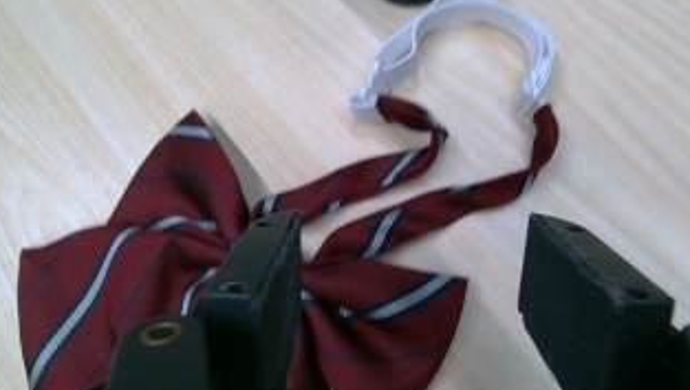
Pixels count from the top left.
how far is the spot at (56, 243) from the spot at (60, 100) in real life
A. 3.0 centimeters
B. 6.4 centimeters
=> B
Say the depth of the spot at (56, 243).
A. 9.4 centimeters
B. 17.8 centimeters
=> B
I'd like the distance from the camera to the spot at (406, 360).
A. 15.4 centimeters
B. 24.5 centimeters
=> A
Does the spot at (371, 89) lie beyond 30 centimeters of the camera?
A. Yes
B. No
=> B
